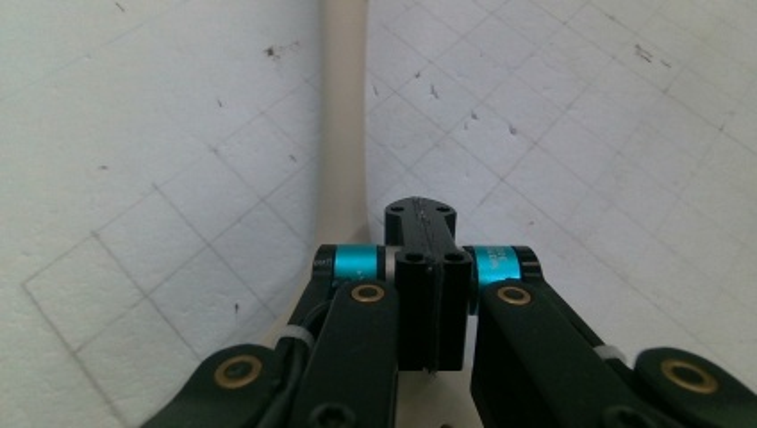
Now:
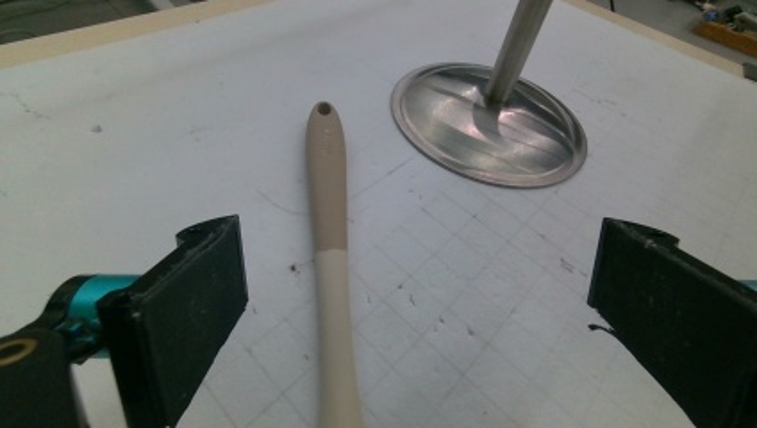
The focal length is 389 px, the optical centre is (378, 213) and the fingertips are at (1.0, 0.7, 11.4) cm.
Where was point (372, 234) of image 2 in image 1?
[378, 12]
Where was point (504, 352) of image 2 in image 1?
[556, 154]
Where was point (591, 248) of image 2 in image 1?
[678, 33]
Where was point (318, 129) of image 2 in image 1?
out of view
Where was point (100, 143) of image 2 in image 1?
out of view
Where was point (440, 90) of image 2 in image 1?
out of view
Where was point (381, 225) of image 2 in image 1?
[390, 2]
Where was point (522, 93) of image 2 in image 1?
out of view
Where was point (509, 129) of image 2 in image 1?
out of view
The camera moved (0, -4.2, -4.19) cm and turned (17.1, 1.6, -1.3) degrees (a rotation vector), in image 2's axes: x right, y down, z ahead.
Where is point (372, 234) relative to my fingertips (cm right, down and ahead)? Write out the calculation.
Match in image 1: (378, 12)
Lens distortion: small
Corrected for the turn = (378, 12) rotated by (-17.1, -1.6, 1.3) degrees = (370, 143)
Parallax in y = 143 − 234 = -91 px
Pixels from centre = 143 − 213 = -70 px
Depth = (focal length × move down − pixels from centre × move ahead) ÷ parallax = (389 × (-4.2) − (-70) × (-4.19)) ÷ (-91) = (-1633.8 − 293.3) ÷ (-91) = -1927.1 ÷ (-91) = 21.2 cm
Right of the camera = (x − centre x) × depth ÷ focal length = (372 − 378) × 21.2 ÷ 389 = -0.3 cm
Down from the camera = (y − centre y) × depth ÷ focal length = (234 − 213) × 21.2 ÷ 389 = 1.1 cm
Offset = (right, down, depth) − fingertips = (-0.3, 1.1, 21.2) − (1.0, 0.7, 11.4) = (-1.3, 0.4, 9.8) cm
Between the fingers? no
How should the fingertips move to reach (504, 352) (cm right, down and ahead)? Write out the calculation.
Match in image 1: (556, 154)
Lens distortion: small
Corrected for the turn = (556, 154) rotated by (-17.1, -1.6, 1.3) degrees = (543, 275)
Parallax in y = 275 − 352 = -77 px
Pixels from centre = 275 − 213 = 62 px
Depth = (focal length × move down − pixels from centre × move ahead) ÷ parallax = (389 × (-4.2) − 62 × (-4.19)) ÷ (-77) = (-1633.8 − (-259.78)) ÷ (-77) = -1374.02 ÷ (-77) = 17.8 cm
Right of the camera = (x − centre x) × depth ÷ focal length = (504 − 378) × 17.8 ÷ 389 = 5.8 cm
Down from the camera = (y − centre y) × depth ÷ focal length = (352 − 213) × 17.8 ÷ 389 = 6.4 cm
Offset = (right, down, depth) − fingertips = (5.8, 6.4, 17.8) − (1.0, 0.7, 11.4) = (4.8, 5.7, 6.4) cm
Between the fingers? no
